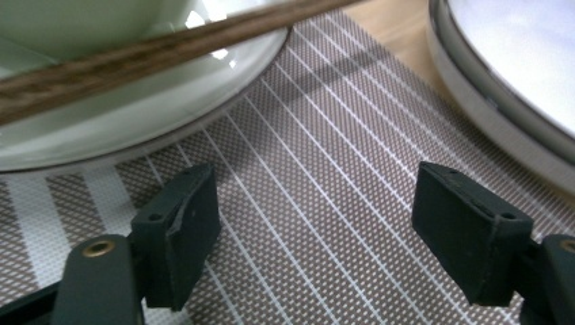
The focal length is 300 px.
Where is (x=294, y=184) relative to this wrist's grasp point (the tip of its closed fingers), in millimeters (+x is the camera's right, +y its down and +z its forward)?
(-7, 2, 7)

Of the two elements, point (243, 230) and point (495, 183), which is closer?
point (243, 230)

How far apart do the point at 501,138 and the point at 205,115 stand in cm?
11.5

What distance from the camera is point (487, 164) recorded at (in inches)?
5.39

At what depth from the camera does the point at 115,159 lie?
0.295 ft

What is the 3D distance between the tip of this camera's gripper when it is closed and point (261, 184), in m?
0.02

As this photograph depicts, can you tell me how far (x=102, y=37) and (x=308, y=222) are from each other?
9.3cm

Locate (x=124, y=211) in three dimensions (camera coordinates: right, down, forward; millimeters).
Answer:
(-60, 18, 108)

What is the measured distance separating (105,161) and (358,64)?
5.15 inches

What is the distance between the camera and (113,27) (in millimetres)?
89

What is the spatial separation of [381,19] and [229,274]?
174mm

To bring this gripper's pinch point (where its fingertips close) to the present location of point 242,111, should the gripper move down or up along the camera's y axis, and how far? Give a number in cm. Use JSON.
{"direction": "up", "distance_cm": 3.1}

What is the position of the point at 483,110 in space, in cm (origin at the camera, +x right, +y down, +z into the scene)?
(7.8, -2.1, 11.6)

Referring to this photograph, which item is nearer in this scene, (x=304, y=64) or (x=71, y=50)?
(x=71, y=50)

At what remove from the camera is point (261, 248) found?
0.350 feet

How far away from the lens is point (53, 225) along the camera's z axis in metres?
0.10

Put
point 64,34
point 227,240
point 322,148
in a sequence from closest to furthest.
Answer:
point 64,34, point 227,240, point 322,148

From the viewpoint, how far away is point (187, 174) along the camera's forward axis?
0.283ft

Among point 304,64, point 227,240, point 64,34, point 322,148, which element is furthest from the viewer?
point 304,64

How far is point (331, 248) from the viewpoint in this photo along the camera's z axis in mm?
109

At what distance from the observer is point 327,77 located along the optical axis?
0.504 ft

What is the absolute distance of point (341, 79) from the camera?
0.15 metres

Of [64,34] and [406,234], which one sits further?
[406,234]

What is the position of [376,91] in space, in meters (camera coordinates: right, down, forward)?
(0.046, -0.037, 0.153)

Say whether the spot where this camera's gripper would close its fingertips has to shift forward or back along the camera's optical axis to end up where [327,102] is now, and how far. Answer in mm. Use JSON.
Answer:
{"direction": "forward", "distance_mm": 32}

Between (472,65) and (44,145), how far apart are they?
0.17 m

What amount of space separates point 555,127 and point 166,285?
0.412 feet
